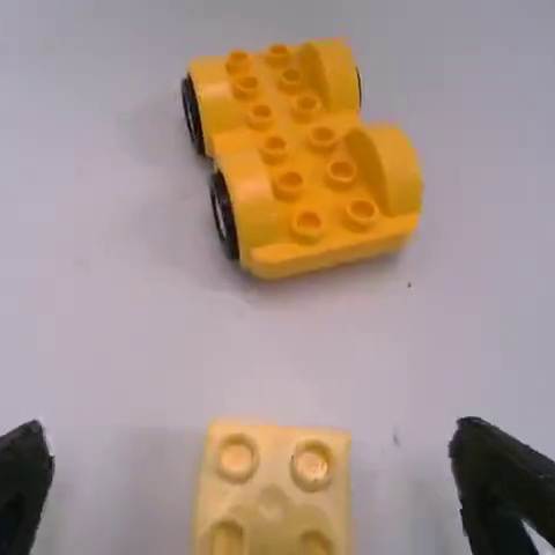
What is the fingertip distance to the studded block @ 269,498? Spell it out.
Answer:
Eleven millimetres
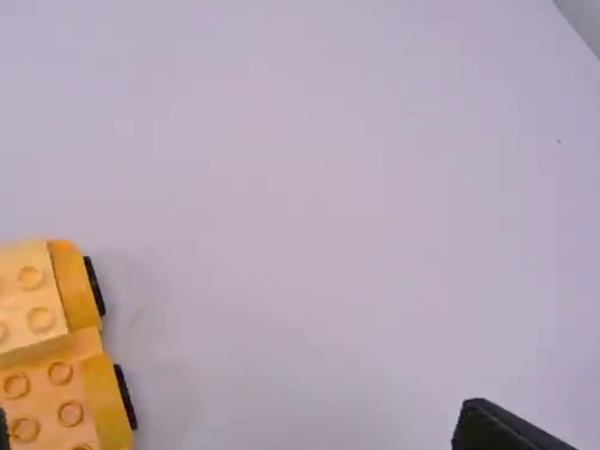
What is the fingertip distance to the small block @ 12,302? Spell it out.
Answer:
One hundred six millimetres
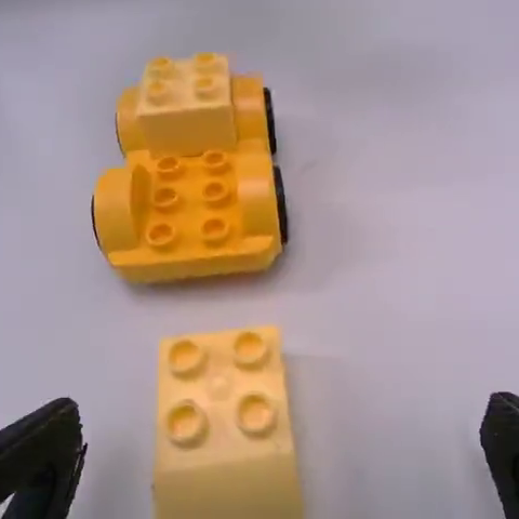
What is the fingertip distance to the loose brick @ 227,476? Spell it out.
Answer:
Seventeen millimetres
